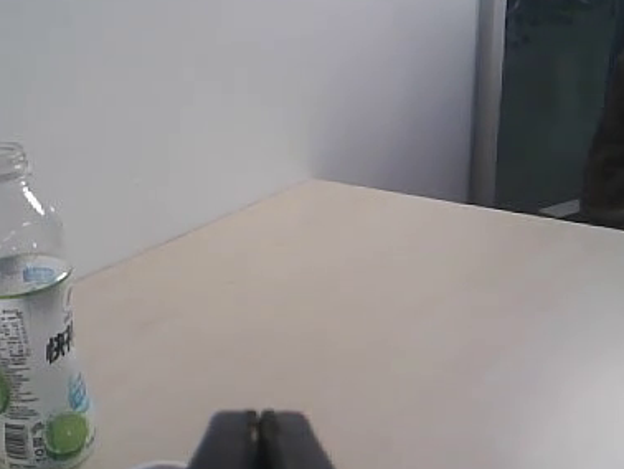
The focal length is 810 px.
Depth check: which is nearer the camera, the spot at <205, 223> or the spot at <126, 284>?
Options: the spot at <205, 223> | the spot at <126, 284>

the spot at <126, 284>

Depth check: which is nearer the camera, the spot at <588, 170> or the spot at <195, 22>?
Options: the spot at <588, 170> | the spot at <195, 22>

the spot at <195, 22>

Depth check: which is nearer the camera, the spot at <55, 380> or the spot at <164, 124>?
Options: the spot at <55, 380> | the spot at <164, 124>

the spot at <55, 380>

Any idea how far the spot at <588, 170> is from the spot at <55, 380>?
Options: 70.7 inches | 251.4 inches | 37.5 inches | 133.3 inches

37.5 inches

